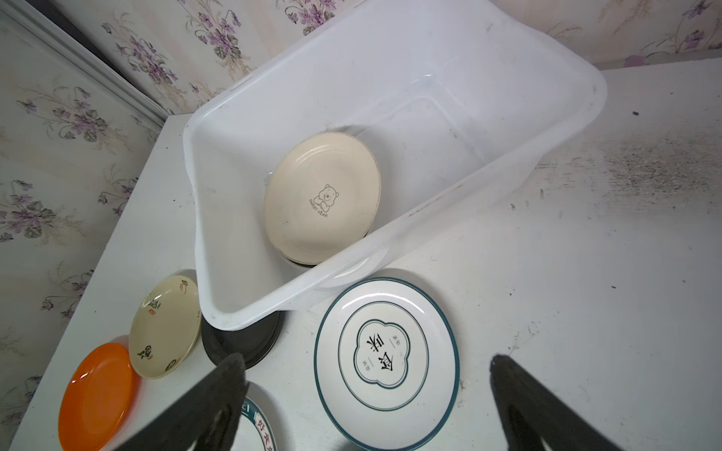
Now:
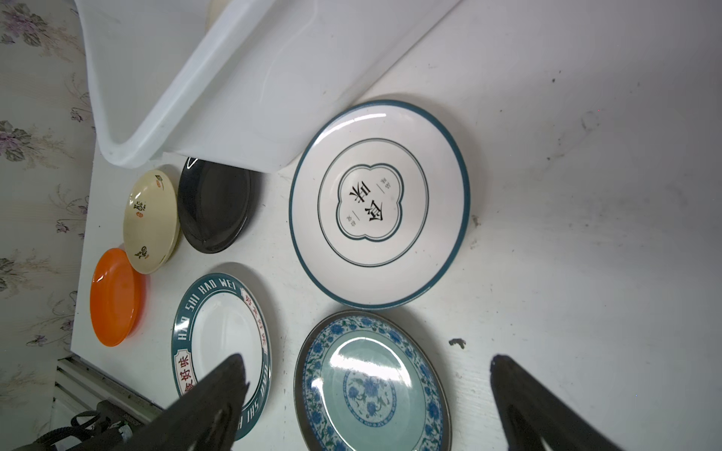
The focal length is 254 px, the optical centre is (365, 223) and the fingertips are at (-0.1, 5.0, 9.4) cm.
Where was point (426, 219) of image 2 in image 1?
[426, 377]
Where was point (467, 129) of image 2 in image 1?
[456, 312]
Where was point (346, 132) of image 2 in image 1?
[368, 294]
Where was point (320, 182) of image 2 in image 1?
[342, 326]
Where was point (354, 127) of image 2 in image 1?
[375, 292]
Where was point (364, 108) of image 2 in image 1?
[385, 281]
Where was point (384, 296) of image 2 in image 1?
[390, 442]
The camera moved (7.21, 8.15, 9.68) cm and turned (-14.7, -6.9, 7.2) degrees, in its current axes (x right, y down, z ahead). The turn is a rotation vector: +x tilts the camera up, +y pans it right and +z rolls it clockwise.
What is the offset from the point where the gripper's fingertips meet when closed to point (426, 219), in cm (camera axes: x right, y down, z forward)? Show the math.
Match in image 1: (426, 377)
Lens distortion: small, but non-square pixels can throw off triangulation
Depth by eye ≈ 22.7 cm
Right of the camera = (x − centre x) × depth / focal length = (426 − 365) × 22.7 / 254 = 5.5 cm
Down from the camera = (y − centre y) × depth / focal length = (219 − 223) × 22.7 / 254 = -0.4 cm
From the fingertips = (right, down, depth) − fingertips = (5.5, -0.4, 22.7) − (-0.1, 5.0, 9.4) = (5.6, -5.4, 13.3) cm
Between the fingers? no
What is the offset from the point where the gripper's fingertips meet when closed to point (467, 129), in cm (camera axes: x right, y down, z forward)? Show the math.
Match in image 1: (456, 312)
Lens distortion: small, but non-square pixels can throw off triangulation
Depth by eye ≈ 21.8 cm
Right of the camera ≈ 8.7 cm
Down from the camera ≈ -7.6 cm
From the fingertips = (right, down, depth) − fingertips = (8.7, -7.6, 21.8) − (-0.1, 5.0, 9.4) = (8.8, -12.6, 12.4) cm
Between the fingers? no
